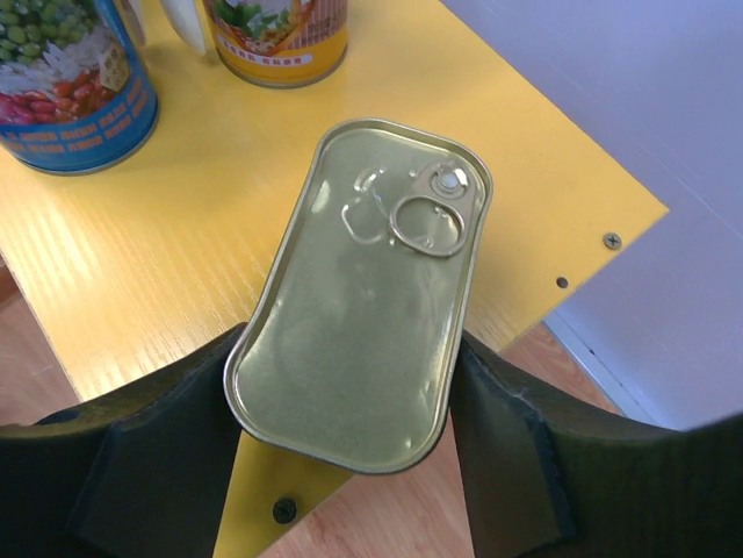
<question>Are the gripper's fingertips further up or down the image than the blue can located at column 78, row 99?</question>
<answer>Down.</answer>
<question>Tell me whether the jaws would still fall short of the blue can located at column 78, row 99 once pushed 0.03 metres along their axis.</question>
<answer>Yes.</answer>
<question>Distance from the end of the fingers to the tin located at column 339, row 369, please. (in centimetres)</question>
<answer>3.6 centimetres.</answer>
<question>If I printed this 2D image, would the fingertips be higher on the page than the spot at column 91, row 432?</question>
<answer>Yes.</answer>
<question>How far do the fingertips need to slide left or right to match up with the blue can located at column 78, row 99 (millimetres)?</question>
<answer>93 millimetres to the left.</answer>
